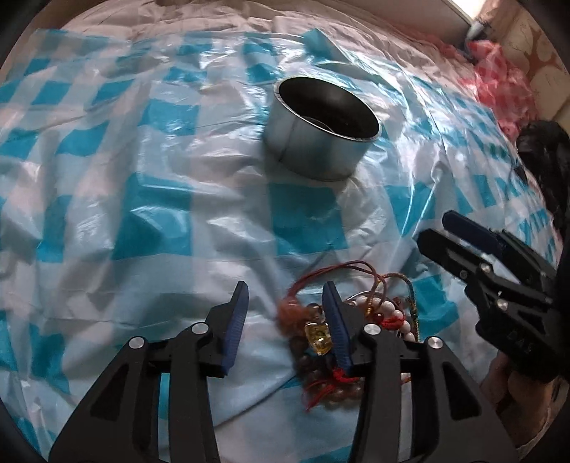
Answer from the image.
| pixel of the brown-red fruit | not found |
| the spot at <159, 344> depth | 6.9 centimeters |
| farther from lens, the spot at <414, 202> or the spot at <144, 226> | the spot at <414, 202> |
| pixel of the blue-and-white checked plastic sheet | <142, 177> |
